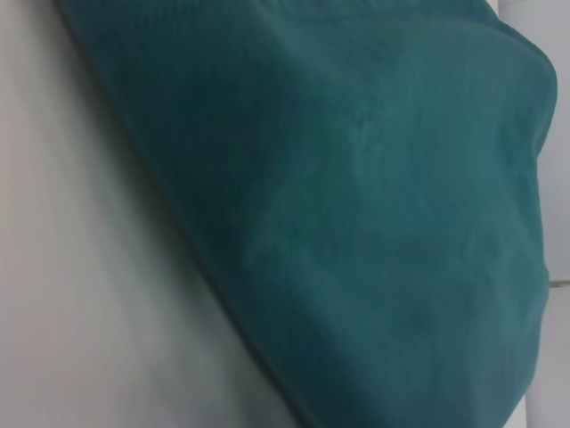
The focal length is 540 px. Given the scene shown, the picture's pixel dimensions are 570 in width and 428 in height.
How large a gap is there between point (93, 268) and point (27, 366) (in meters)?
0.026

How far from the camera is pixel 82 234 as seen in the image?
12.5cm

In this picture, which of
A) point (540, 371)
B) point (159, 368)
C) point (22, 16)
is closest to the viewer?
point (22, 16)

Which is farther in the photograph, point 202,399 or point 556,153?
point 556,153

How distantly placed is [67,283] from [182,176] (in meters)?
0.043

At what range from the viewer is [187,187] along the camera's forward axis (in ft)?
0.489

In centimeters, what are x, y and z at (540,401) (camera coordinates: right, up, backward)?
(28.8, -20.3, -60.4)

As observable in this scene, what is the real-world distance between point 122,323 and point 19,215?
1.42 inches

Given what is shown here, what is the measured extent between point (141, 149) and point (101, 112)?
0.015 meters

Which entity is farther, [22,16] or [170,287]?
[170,287]

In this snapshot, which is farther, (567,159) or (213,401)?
(567,159)

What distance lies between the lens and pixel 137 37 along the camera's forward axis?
0.135 m

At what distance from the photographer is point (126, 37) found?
134 millimetres

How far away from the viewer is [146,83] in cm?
13.8

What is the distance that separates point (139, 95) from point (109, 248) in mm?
39

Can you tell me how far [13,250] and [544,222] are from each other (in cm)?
63.8

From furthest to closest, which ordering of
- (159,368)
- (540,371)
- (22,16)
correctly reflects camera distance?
(540,371)
(159,368)
(22,16)

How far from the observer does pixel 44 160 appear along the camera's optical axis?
118mm

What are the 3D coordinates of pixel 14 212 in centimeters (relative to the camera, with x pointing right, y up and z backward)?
(-5.4, 0.1, -11.1)

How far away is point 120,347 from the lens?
0.131 meters

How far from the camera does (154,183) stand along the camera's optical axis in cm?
14.6

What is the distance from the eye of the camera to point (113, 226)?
0.436 ft

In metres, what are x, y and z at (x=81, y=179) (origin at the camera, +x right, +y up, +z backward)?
(-0.046, 0.009, -0.126)
